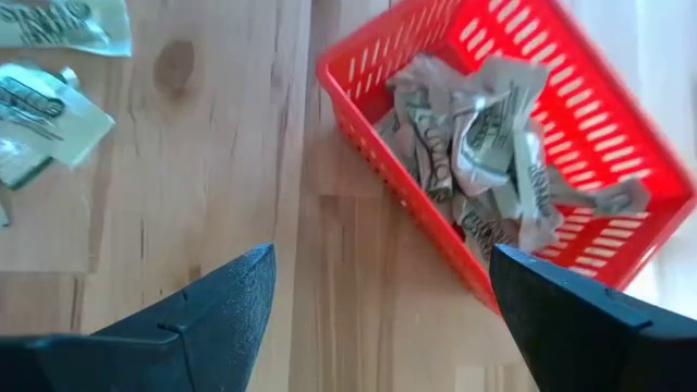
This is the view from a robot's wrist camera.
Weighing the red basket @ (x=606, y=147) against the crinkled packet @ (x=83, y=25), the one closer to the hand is the red basket.
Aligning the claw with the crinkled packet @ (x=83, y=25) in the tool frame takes 139 mm to the left and 74 mm up.
